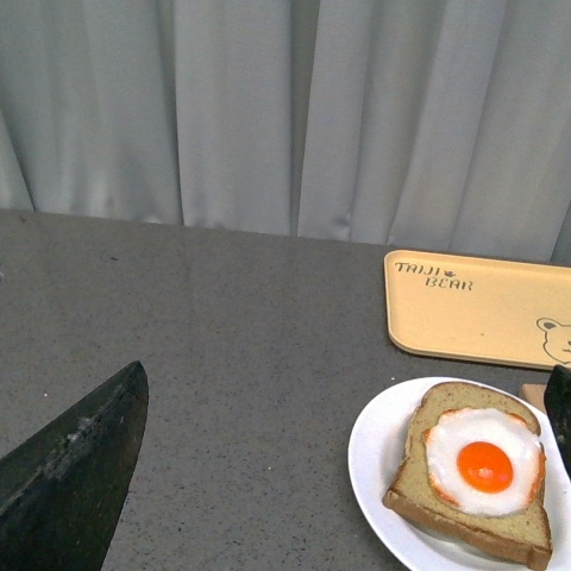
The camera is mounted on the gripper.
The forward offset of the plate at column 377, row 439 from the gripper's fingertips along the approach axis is 20 centimetres.
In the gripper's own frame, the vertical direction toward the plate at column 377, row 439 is down.
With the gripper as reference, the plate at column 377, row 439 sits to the right.
